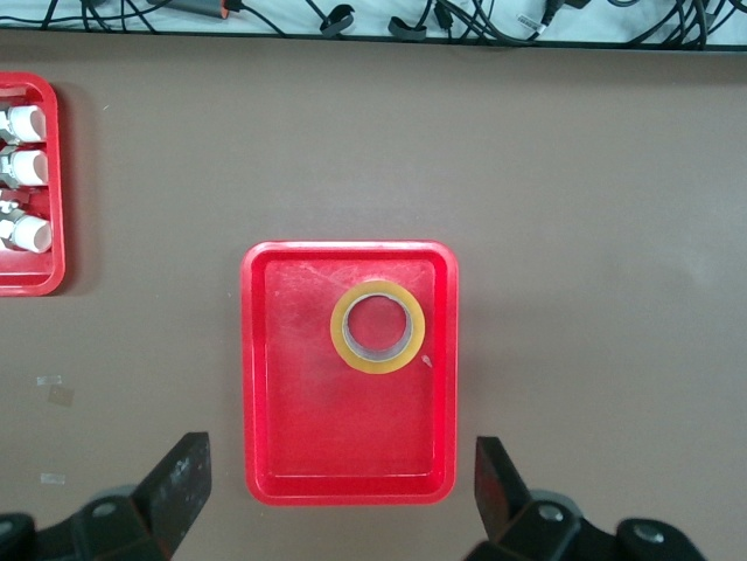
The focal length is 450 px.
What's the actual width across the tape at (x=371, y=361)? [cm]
11.0
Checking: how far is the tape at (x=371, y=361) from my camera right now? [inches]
21.1
